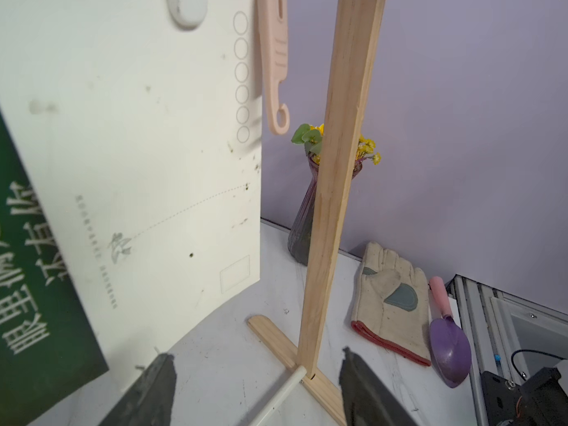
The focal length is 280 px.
State the up/down offset of the white rod from the gripper's pointing line in the gripper's frame.
A. down 0.282 meters
B. up 0.282 meters
A
How far laterally do the gripper fingers have to travel to be aligned with the white rod?
A. left 0.054 meters
B. right 0.054 meters
B
Question for the scene: gripper goes 0.098 meters ahead in its facing direction — is the white rod still beyond it?
A. No
B. Yes
B
